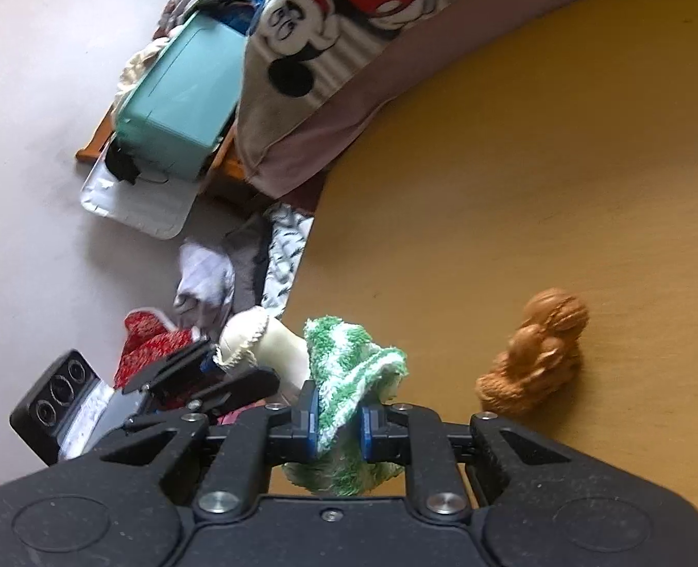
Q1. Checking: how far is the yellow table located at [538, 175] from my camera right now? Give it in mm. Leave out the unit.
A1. 213

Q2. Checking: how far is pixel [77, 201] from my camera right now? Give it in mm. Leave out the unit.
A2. 1057

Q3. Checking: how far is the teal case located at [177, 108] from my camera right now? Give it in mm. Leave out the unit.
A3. 887

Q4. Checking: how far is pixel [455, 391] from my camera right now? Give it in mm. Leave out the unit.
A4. 207

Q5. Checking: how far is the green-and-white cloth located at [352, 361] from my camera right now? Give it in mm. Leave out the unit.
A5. 127

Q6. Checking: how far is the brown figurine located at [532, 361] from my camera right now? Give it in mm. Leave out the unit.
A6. 143

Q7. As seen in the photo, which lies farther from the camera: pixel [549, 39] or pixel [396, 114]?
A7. pixel [396, 114]

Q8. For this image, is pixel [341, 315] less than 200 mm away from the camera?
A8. no

